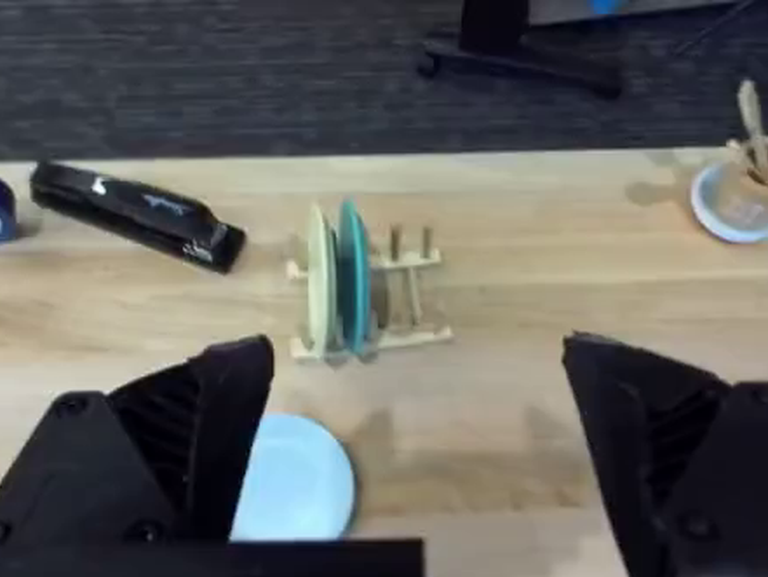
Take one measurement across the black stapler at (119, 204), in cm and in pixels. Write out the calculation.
Actual size ≈ 17.7 cm
Edges: (34, 173), (241, 249)
Size in pixels = sqrt((241 - 34)^2 + (249 - 173)^2) = 221 px
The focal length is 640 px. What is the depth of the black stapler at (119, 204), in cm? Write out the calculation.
Depth = focal length * actual size / size in pixels = 640 * 17.7 / 221 = 51.3 cm
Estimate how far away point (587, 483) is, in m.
0.482
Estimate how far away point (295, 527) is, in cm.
45.9
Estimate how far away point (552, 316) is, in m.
0.530
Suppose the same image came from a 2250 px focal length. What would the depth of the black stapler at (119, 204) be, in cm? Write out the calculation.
Depth = focal length * actual size / size in pixels = 2250 * 17.7 / 221 = 180.2 cm
